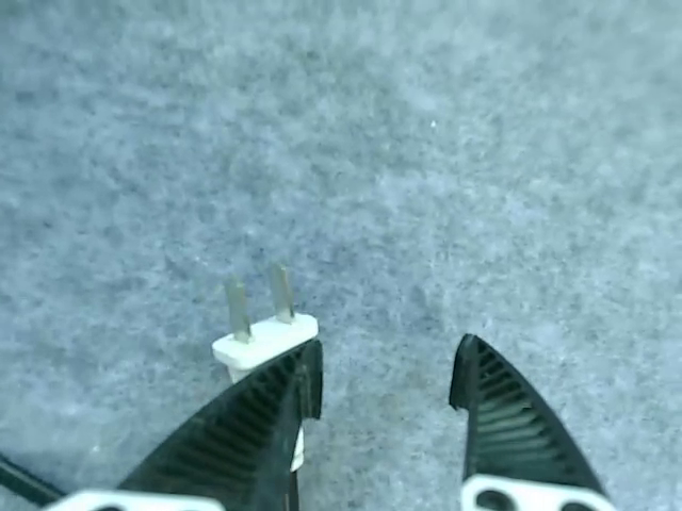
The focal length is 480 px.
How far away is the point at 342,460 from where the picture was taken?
0.13 m

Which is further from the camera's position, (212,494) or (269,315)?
(269,315)

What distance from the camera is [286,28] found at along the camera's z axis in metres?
0.11

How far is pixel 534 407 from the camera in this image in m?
0.09

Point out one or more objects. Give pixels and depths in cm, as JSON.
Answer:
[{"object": "white two-prong plug", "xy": [263, 334], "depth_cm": 11.8}]

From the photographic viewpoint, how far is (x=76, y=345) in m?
0.12

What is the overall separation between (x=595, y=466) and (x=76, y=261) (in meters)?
0.15

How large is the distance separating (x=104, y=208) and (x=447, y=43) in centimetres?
9.1

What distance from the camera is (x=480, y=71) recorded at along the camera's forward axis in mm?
122

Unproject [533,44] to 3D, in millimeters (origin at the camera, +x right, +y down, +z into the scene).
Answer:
(46, -54, 123)

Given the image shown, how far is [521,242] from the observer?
13.0 cm

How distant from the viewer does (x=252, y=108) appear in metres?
0.11

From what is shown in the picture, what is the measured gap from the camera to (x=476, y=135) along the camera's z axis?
12.4 centimetres

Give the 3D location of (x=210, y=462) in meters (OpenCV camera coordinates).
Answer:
(-0.025, 0.036, 0.083)

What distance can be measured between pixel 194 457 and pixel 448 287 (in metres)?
0.07

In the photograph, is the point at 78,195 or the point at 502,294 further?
the point at 502,294

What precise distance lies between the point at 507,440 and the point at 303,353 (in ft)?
0.15

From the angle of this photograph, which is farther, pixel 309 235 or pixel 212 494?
pixel 309 235
